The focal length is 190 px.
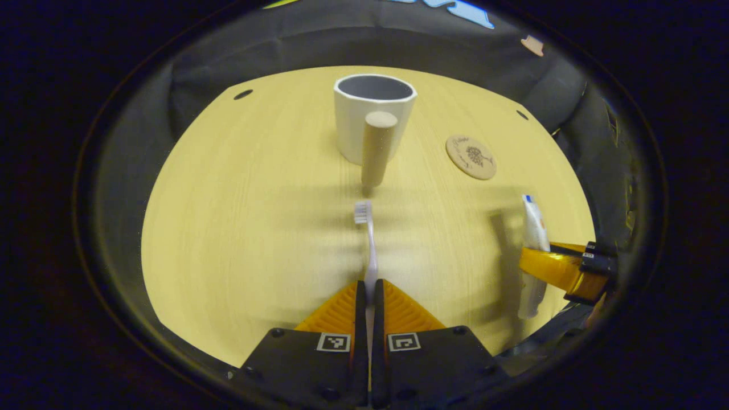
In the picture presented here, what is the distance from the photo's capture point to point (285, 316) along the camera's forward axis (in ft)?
0.453

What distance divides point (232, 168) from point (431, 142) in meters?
0.291

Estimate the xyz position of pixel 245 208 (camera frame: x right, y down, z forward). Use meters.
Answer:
(-0.140, -0.001, 0.181)

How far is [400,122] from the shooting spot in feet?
0.520

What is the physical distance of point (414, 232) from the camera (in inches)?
7.15

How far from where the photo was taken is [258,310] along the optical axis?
137 mm

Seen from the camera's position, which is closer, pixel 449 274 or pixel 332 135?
pixel 449 274

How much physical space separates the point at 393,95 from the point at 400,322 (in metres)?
0.250

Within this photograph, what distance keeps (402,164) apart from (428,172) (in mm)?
33

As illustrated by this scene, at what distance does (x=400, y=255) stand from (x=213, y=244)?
0.217 metres

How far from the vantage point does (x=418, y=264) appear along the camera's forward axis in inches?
6.61

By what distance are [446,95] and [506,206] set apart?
0.309m

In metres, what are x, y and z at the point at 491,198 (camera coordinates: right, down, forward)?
(0.170, -0.016, 0.203)

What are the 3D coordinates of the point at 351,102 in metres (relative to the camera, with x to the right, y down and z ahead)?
(-0.012, -0.107, 0.135)

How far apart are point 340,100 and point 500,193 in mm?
243

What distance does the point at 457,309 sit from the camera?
0.147 meters

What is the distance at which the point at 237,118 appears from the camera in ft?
0.830

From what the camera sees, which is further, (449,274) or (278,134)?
(278,134)

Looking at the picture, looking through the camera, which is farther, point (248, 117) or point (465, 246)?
point (248, 117)

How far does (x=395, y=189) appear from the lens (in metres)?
0.200

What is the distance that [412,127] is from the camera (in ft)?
0.809
